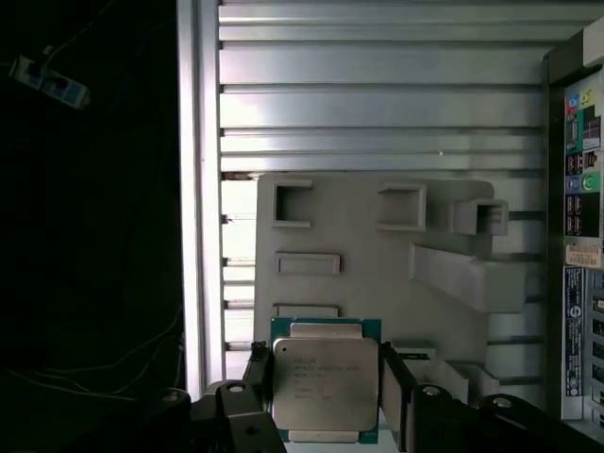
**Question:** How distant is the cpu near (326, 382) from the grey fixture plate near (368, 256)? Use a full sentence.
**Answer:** The segment joining the grey fixture plate near (368, 256) and the cpu near (326, 382) has a length of 204 mm.

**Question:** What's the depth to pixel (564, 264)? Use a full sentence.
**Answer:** The camera is separated from pixel (564, 264) by 332 mm.

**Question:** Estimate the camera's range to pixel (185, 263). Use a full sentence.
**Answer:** The z-distance from the camera to pixel (185, 263) is 346 mm.

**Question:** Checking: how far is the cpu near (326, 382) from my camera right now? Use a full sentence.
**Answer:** The depth of the cpu near (326, 382) is 148 mm.

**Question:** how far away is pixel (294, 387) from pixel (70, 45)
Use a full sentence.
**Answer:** Pixel (70, 45) and pixel (294, 387) are 1365 mm apart.

